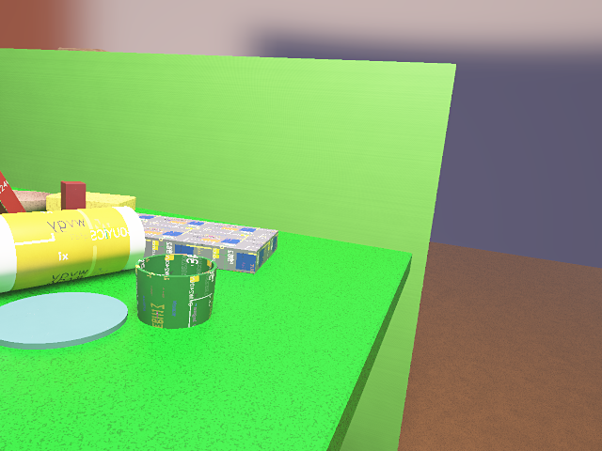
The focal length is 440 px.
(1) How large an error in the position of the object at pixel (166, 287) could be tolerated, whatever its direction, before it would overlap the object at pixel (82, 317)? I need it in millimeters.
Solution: 6
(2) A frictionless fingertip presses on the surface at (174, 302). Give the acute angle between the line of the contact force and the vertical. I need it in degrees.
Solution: 87
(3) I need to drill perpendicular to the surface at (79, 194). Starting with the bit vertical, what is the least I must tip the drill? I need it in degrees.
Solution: 90
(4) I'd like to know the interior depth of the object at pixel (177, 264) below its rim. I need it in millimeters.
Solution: 34
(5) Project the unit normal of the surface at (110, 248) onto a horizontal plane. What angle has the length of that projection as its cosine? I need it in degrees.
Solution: 1
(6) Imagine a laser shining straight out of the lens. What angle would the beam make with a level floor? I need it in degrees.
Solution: 11
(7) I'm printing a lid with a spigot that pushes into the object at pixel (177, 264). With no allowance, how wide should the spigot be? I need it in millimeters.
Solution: 54
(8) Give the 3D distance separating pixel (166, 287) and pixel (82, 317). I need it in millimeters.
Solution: 63
